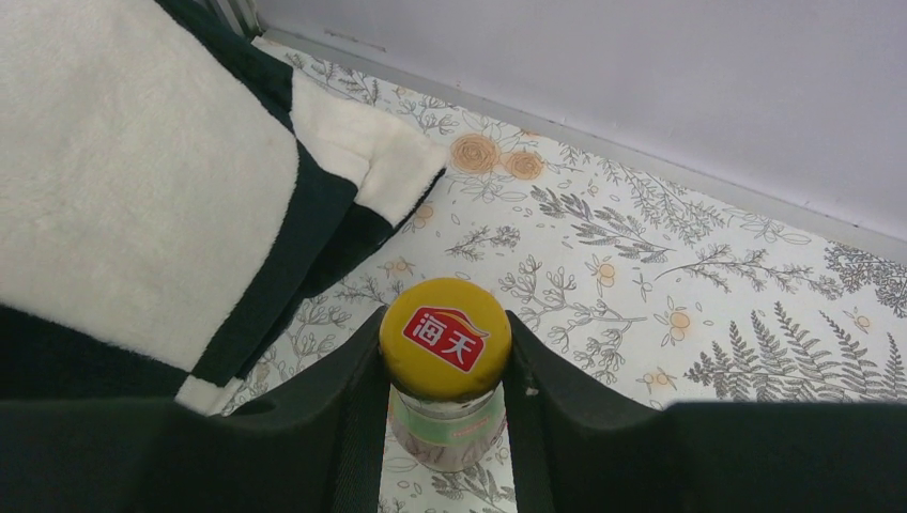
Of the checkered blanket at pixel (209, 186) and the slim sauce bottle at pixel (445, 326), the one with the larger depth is the checkered blanket.
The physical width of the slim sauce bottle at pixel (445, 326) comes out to 1.0 inches.
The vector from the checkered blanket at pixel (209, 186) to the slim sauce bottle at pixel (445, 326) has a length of 5.9 inches.
